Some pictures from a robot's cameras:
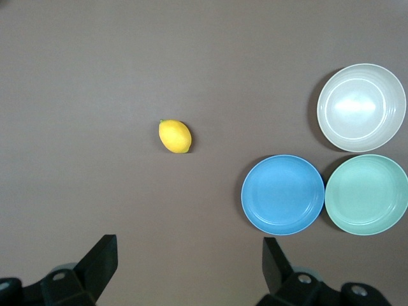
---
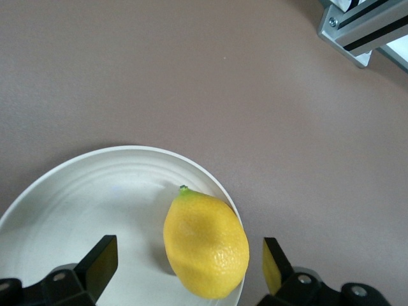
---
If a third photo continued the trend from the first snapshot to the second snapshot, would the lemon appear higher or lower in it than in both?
lower
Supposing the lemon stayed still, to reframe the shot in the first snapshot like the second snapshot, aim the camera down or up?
up
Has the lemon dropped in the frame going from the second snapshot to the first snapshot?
no
